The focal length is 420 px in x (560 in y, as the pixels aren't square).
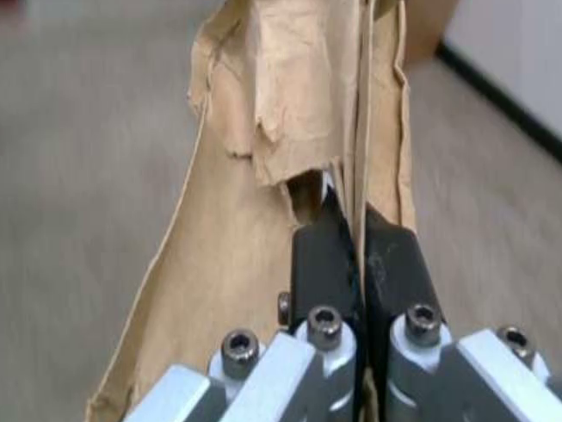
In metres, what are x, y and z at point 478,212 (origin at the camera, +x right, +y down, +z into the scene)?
(0.413, 0.002, 0.853)

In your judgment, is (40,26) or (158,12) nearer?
(40,26)

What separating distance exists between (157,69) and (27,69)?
202mm

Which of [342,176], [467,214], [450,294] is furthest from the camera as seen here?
[467,214]

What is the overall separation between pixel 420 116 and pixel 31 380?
0.890 meters

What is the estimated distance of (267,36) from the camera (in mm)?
163

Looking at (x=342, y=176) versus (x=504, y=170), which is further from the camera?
(x=504, y=170)

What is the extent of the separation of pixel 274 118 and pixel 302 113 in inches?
0.40

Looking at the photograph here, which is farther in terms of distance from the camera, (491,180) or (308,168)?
(491,180)

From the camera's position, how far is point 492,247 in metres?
0.795

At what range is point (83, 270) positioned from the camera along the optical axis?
505 mm

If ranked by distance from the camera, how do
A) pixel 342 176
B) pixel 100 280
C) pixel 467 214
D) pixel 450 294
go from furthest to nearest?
pixel 467 214, pixel 450 294, pixel 100 280, pixel 342 176

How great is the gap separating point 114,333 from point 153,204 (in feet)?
0.543

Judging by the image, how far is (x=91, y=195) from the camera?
22.54 inches

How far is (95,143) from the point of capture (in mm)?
631

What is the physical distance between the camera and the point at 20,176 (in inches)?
21.93

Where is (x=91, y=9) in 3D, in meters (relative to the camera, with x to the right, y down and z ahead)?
(-0.362, -0.290, 0.838)

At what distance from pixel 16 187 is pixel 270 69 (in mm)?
501

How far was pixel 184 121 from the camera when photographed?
2.367 ft

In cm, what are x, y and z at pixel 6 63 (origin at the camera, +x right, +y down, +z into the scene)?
(-42.0, -17.0, 67.6)

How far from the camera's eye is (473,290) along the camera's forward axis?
70.2 cm

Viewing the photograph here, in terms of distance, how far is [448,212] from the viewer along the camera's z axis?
821mm

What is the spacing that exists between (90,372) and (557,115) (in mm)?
1201
